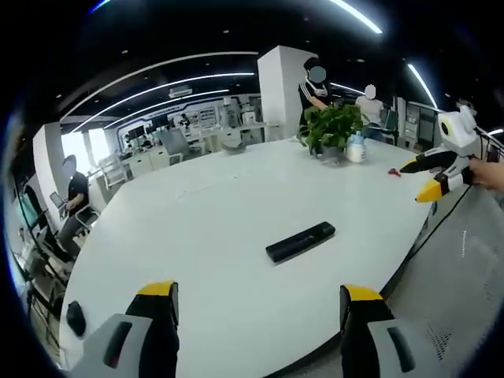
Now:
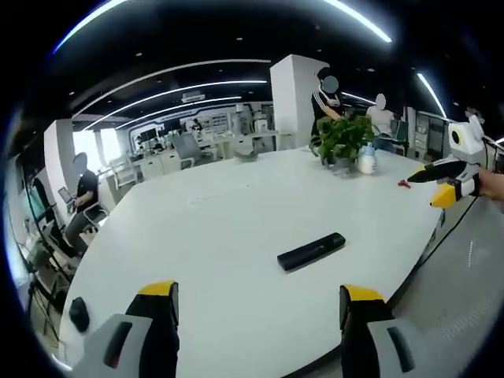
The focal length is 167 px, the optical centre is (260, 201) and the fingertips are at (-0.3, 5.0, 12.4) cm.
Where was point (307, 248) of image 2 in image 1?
[296, 238]
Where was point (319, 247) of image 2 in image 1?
[308, 237]
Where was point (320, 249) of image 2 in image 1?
[309, 239]
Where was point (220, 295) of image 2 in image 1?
[212, 290]
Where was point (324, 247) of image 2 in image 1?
[313, 237]
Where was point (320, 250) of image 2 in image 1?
[310, 240]
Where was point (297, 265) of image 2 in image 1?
[286, 256]
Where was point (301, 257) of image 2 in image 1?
[290, 247]
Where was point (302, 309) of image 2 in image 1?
[293, 301]
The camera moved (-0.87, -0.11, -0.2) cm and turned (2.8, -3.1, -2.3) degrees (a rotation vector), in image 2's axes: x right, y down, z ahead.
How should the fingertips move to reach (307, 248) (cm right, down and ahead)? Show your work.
Same point in image 1: (296, 238)
Lens distortion: small
With the camera's turn undone = (296, 238) rotated by (-2.8, 3.1, 2.3) degrees = (304, 249)
Parallax in x = 304 - 307 = -3 px, too small to triangulate
Depth ≈ 31.4 cm
Right of the camera ≈ 9.4 cm
Down from the camera ≈ 9.2 cm
From the fingertips = (right, down, depth) - fingertips = (9.4, 9.2, 31.4) - (-0.3, 5.0, 12.4) = (9.7, 4.2, 19.0) cm
Between the fingers? no
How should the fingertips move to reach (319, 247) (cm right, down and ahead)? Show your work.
Same point in image 1: (308, 237)
Lens distortion: small
With the camera's turn undone = (308, 237) rotated by (-2.8, 3.1, 2.3) degrees = (317, 248)
Parallax in x = 317 - 319 = -2 px, too small to triangulate
Depth ≈ 31.1 cm
Right of the camera ≈ 11.8 cm
Down from the camera ≈ 9.2 cm
From the fingertips = (right, down, depth) - fingertips = (11.8, 9.2, 31.1) - (-0.3, 5.0, 12.4) = (12.1, 4.2, 18.7) cm
Between the fingers? no
